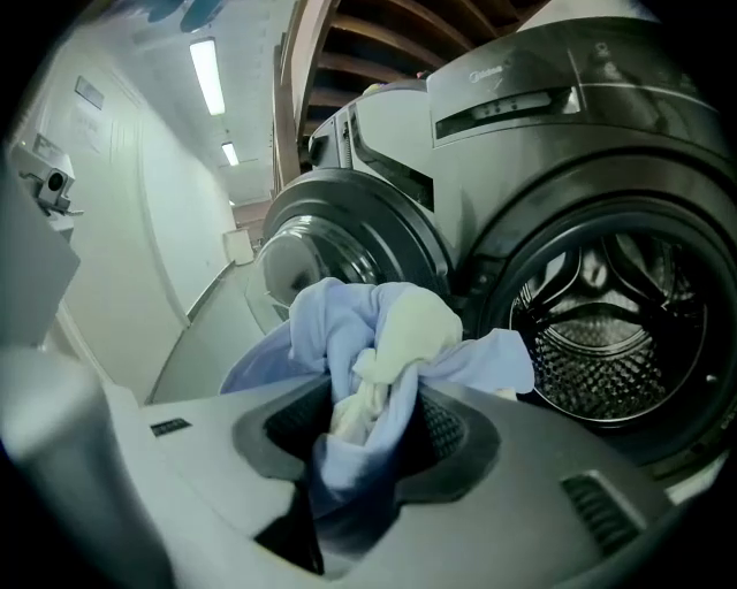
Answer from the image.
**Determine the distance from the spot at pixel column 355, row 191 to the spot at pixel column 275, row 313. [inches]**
approximately 9.6 in

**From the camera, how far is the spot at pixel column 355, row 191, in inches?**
approximately 8.6 in

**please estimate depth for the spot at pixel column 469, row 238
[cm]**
approximately 20.9 cm

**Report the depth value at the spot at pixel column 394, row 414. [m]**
approximately 0.074 m

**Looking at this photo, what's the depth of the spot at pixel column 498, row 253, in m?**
approximately 0.186 m

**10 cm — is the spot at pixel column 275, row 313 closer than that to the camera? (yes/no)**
no

